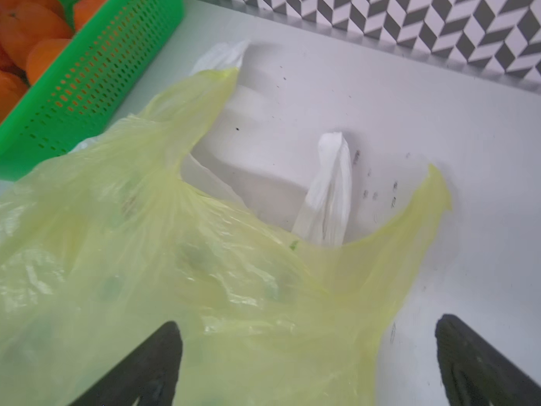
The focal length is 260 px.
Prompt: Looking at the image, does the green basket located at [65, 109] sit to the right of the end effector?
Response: No

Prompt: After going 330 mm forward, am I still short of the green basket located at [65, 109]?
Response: No

